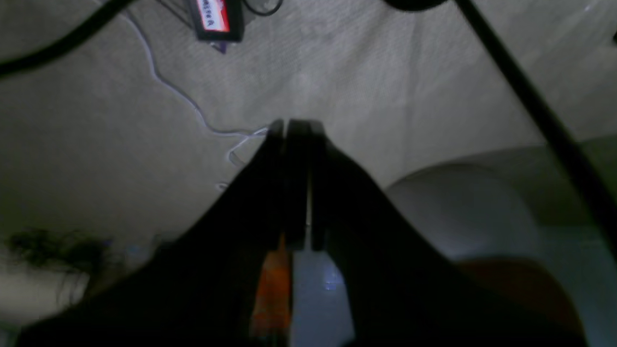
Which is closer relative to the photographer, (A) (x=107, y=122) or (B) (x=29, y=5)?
(B) (x=29, y=5)

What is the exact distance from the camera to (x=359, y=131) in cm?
77.9

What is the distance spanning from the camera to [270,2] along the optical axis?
526 mm

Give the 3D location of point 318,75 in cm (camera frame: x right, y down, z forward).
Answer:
(2.2, -21.5, 65.0)

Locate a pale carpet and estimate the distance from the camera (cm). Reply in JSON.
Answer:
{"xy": [389, 78], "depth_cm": 65.9}

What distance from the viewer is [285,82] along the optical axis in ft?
2.18

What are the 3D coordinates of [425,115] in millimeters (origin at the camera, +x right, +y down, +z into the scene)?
(290, -144, 744)

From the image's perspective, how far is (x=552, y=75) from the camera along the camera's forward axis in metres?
0.62

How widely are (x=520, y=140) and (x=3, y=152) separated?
4.694 ft

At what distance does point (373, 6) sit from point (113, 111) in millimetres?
635

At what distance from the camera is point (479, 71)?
646 mm

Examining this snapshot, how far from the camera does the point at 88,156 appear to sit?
2.735 ft

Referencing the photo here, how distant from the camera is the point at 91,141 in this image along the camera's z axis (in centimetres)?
78.8

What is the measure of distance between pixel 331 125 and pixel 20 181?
3.231 ft

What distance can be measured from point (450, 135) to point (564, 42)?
0.29 metres

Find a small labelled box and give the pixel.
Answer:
(212, 7)

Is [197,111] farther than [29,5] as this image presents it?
Yes

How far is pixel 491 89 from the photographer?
0.69 m
